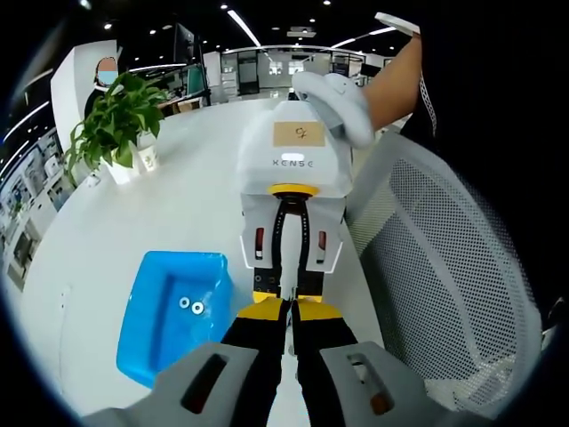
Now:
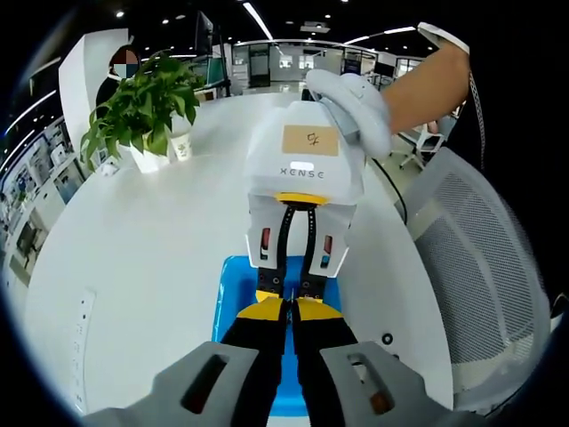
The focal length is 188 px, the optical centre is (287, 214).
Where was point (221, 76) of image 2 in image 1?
[202, 86]
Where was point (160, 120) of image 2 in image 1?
[125, 136]
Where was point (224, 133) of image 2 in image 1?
[192, 143]
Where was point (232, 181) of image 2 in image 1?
[183, 189]
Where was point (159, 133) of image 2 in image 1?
[125, 148]
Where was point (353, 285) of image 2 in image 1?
hidden
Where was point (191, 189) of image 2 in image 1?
[150, 197]
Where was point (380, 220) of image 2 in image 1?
hidden
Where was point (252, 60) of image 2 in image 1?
[241, 67]
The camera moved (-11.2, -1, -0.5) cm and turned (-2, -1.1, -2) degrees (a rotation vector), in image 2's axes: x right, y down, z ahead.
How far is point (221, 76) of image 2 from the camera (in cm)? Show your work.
Same point in image 1: (202, 86)
Lens distortion: too large to triangulate
Depth by eye ≈ 120.9 cm
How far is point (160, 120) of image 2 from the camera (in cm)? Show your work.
Same point in image 1: (125, 136)
Lens distortion: too large to triangulate
Depth by eye ≈ 33.3 cm
